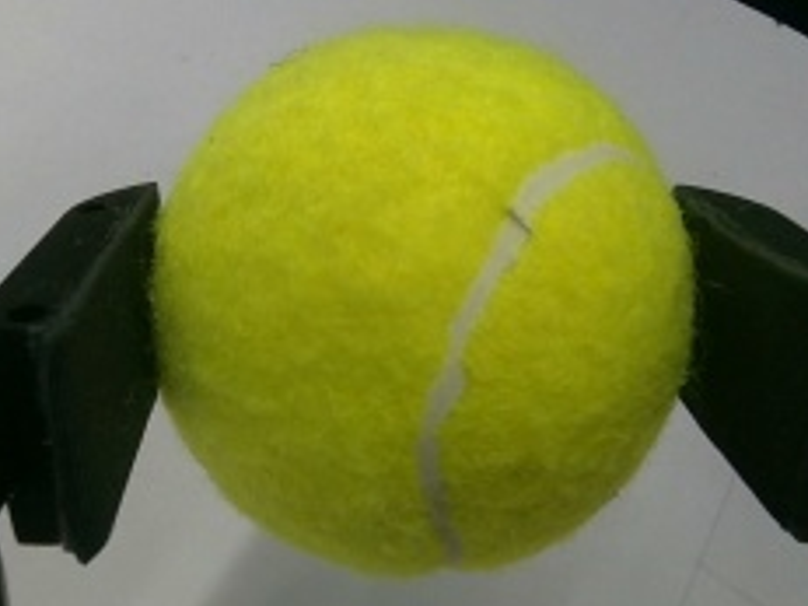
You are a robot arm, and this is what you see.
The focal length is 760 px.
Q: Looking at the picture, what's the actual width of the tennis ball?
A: 0.055 m
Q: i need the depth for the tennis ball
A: 0.062 m
